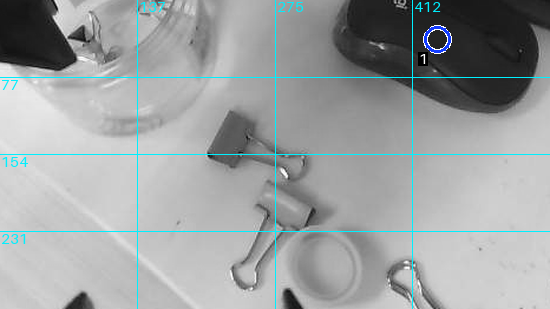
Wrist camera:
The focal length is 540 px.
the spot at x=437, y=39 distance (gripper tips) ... 0.19 meters.
